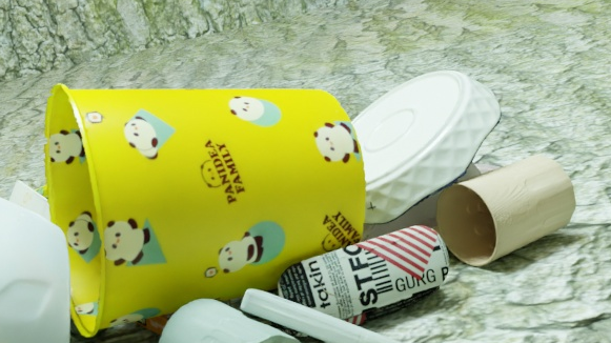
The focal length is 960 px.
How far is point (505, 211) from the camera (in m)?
0.918
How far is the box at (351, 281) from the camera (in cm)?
89.0
